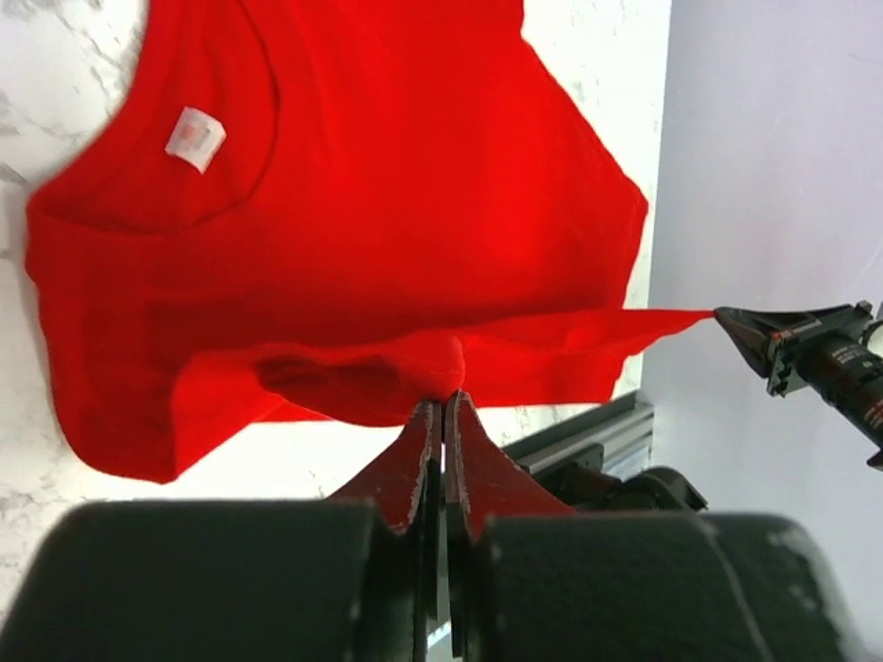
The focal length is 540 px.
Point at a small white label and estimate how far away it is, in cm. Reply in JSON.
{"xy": [197, 137], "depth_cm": 27.5}
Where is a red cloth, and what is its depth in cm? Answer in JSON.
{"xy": [409, 226], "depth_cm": 40.6}
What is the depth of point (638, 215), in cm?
73.2
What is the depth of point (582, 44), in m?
0.58
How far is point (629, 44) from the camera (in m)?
0.66
